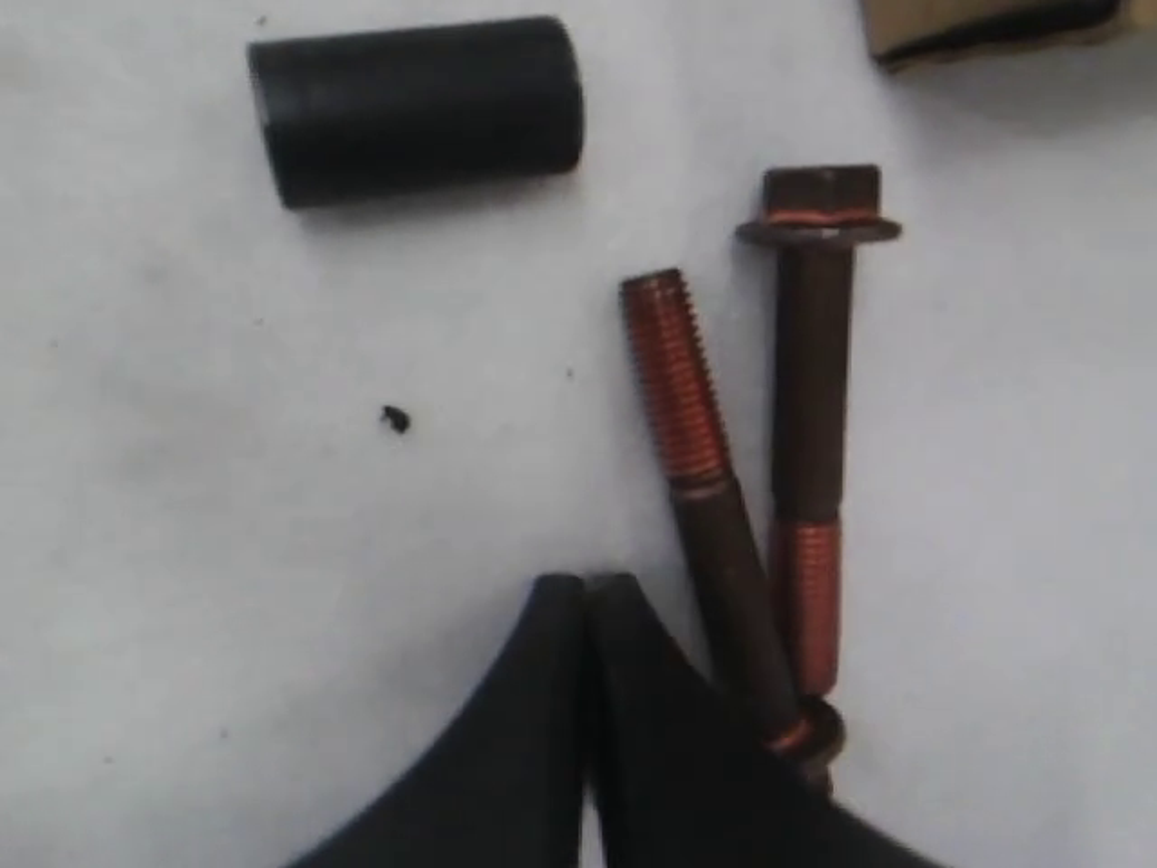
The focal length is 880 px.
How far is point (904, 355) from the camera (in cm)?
13.4
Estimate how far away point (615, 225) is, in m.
0.119
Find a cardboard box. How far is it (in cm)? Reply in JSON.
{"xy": [910, 31], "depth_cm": 11.0}
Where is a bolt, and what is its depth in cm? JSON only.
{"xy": [749, 659], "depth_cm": 12.1}
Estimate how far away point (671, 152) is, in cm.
11.9
